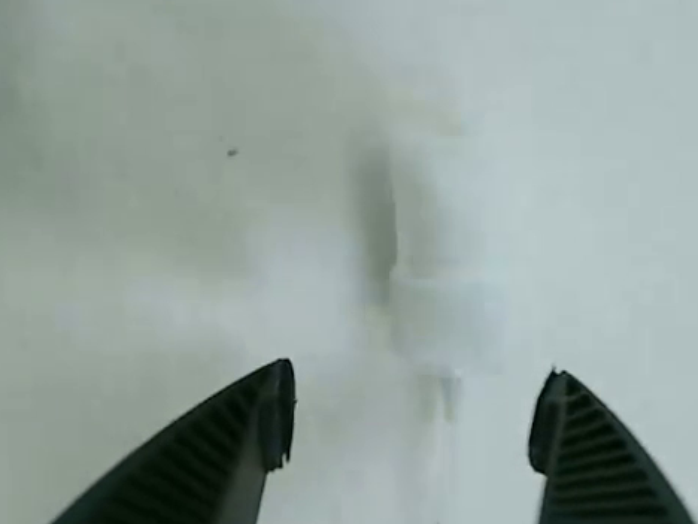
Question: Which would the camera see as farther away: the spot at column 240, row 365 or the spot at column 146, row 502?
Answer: The spot at column 240, row 365.

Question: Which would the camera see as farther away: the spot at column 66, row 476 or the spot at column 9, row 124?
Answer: The spot at column 66, row 476.

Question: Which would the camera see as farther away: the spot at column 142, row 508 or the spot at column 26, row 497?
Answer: The spot at column 26, row 497.

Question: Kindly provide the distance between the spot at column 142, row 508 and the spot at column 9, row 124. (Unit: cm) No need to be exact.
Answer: 10 cm.

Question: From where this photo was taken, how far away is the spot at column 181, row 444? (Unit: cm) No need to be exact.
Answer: 10 cm.

